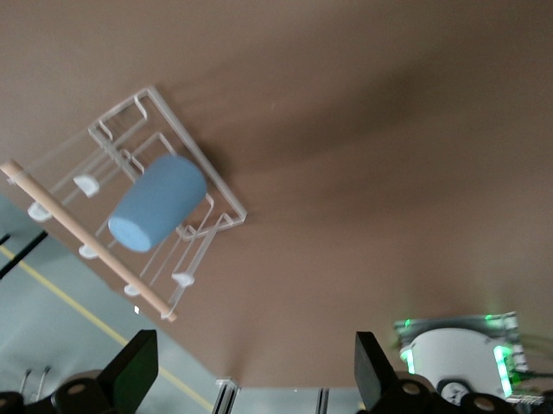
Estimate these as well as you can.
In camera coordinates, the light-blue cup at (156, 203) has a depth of 37.2cm.
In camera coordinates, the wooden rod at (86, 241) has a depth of 36.0cm.
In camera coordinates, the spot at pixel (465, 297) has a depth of 52.7cm.
